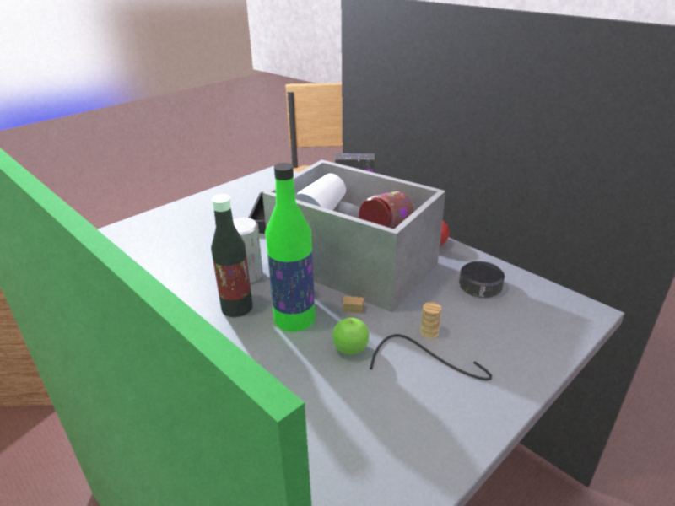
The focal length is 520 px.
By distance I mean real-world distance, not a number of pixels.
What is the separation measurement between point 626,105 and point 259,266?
83.4 centimetres

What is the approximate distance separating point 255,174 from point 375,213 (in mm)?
649

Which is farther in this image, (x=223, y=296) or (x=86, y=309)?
(x=223, y=296)

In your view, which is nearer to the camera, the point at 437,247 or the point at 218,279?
the point at 218,279

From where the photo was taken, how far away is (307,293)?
0.90 meters

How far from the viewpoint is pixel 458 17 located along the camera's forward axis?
1282 mm

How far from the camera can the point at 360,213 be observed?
3.270 ft

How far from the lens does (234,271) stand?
91.4cm

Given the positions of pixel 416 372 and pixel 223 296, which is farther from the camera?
pixel 223 296

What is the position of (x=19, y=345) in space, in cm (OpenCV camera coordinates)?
(-104.6, 30.4, 170.9)

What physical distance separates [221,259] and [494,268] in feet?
1.74

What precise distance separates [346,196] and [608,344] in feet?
2.57

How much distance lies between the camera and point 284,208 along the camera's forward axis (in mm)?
821

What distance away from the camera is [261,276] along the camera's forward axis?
42.12 inches

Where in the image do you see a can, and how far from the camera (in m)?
[481, 279], 0.997 m

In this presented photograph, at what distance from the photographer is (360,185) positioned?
1119 mm

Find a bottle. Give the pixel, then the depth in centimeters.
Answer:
(229, 261), 90.1 centimeters

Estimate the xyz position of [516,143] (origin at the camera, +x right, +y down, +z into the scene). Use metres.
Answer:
(0.449, -0.274, 1.300)

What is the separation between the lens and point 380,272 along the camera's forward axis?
944mm
